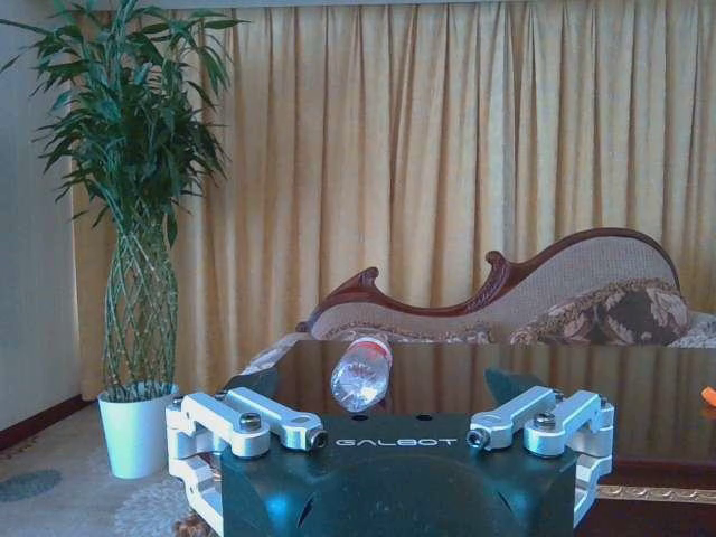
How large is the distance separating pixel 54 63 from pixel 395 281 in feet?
6.780

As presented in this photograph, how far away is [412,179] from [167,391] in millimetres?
1683

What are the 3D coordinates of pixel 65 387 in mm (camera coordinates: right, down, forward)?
(-1731, 662, 2555)

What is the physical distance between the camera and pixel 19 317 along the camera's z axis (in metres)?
2.249

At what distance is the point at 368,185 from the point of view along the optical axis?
99.29 inches

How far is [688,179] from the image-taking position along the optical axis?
2.453m

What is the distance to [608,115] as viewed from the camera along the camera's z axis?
2454 millimetres

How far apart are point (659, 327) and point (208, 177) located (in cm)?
233.5

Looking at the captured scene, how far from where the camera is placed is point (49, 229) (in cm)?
244.0

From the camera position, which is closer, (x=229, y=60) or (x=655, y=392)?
(x=655, y=392)

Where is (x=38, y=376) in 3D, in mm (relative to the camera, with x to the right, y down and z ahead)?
(-1751, 553, 2369)

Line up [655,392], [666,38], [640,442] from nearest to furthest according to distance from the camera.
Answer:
1. [640,442]
2. [655,392]
3. [666,38]

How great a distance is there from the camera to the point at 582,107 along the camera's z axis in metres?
2.460

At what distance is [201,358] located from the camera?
258.5 cm

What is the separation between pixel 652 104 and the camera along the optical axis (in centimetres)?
242.7

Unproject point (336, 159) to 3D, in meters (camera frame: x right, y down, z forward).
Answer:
(-0.142, -0.663, 2.532)

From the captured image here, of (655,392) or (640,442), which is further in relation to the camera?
(655,392)

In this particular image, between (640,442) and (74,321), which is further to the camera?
(74,321)

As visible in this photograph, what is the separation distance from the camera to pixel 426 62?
2.477m

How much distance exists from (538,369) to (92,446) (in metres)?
2.293

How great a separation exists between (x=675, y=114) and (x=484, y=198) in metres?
1.148

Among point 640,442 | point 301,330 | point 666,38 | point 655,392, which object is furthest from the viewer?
point 666,38

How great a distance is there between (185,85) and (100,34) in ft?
2.440
